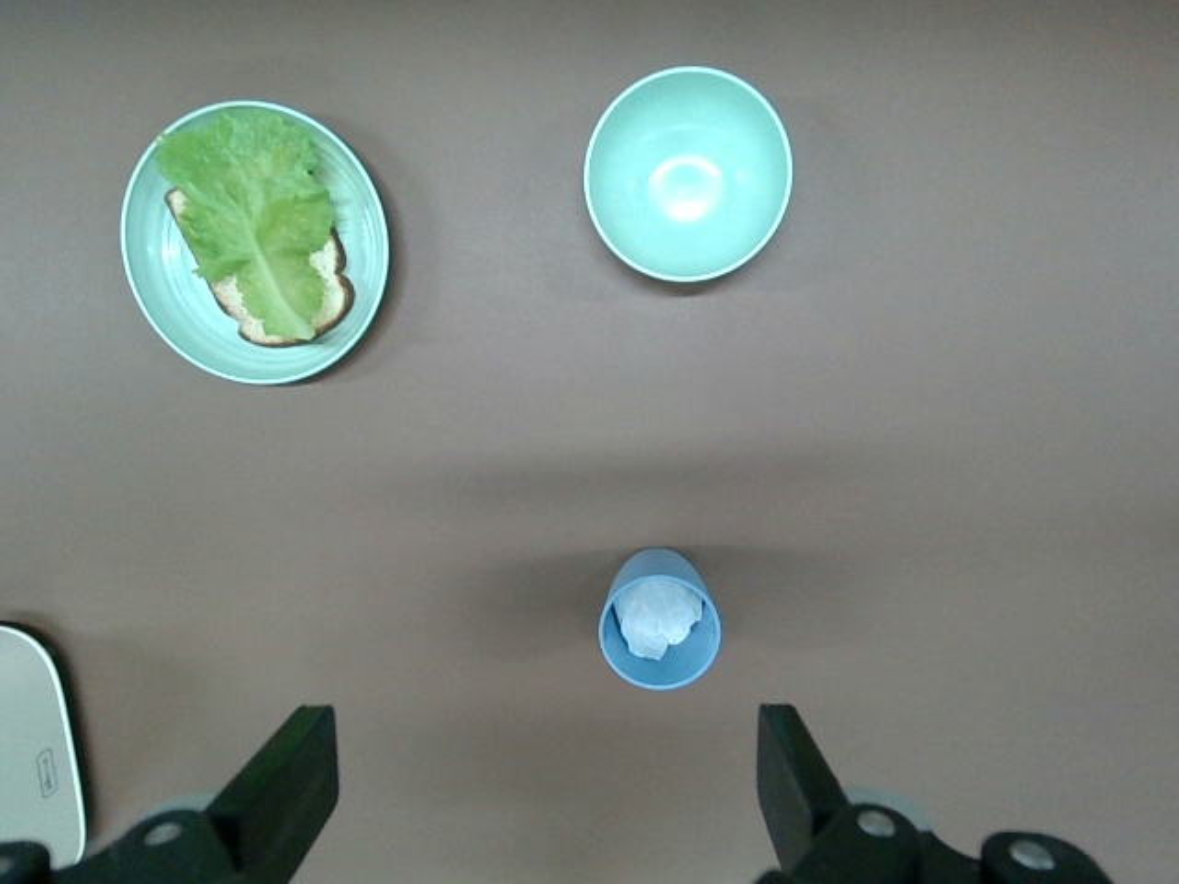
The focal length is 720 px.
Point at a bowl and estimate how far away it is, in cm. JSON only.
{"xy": [689, 166], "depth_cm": 50.0}
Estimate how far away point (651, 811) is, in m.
0.596
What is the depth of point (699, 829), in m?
0.596
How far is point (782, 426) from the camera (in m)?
0.538
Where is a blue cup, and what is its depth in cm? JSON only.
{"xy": [689, 658], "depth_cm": 49.0}
